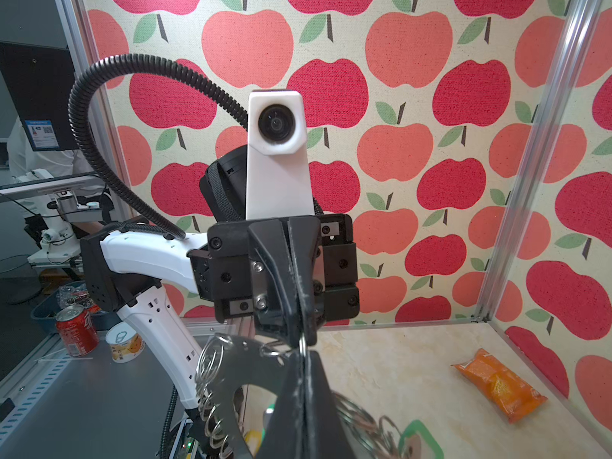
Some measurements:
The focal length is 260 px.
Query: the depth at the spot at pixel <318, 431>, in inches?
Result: 2.5
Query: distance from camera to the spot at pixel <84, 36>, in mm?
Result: 485
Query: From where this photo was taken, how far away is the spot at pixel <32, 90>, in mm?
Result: 580
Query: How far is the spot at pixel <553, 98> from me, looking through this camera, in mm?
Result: 586
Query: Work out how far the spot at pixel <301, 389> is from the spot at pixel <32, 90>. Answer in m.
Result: 0.885
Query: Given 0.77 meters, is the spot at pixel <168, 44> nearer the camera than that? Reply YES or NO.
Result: YES.
